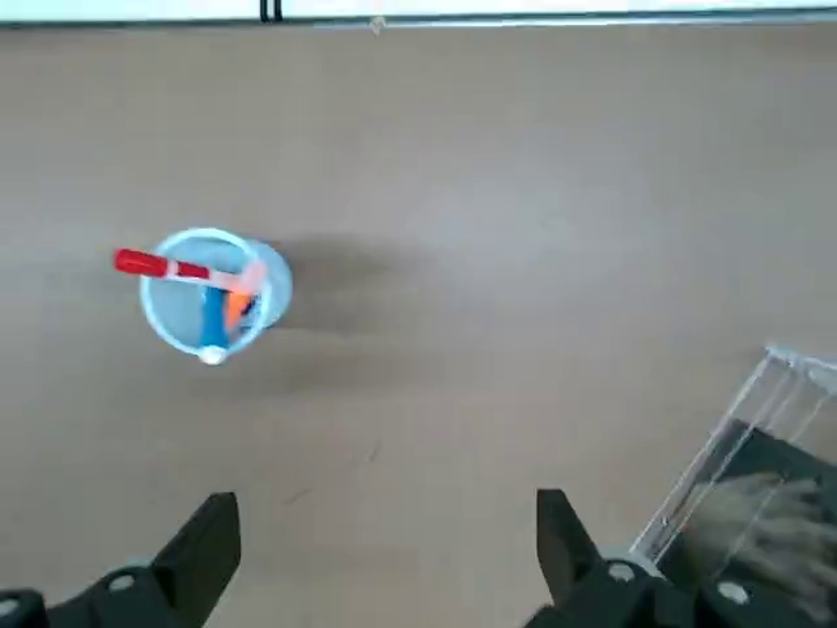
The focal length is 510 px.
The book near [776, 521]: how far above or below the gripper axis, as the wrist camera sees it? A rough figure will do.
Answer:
down by 0.14 m
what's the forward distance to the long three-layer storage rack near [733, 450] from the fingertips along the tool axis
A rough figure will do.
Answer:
0.30 m
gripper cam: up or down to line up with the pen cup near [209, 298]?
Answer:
up
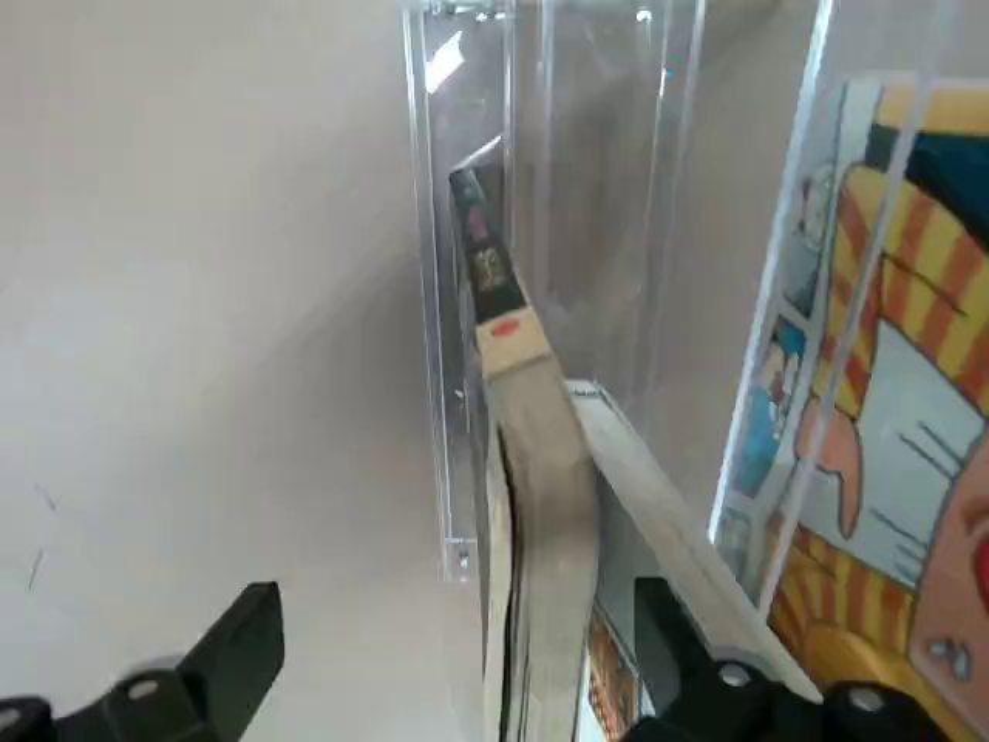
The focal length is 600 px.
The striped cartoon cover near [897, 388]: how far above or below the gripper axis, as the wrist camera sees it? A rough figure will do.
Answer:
up by 0.06 m
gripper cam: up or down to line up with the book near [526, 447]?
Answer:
up
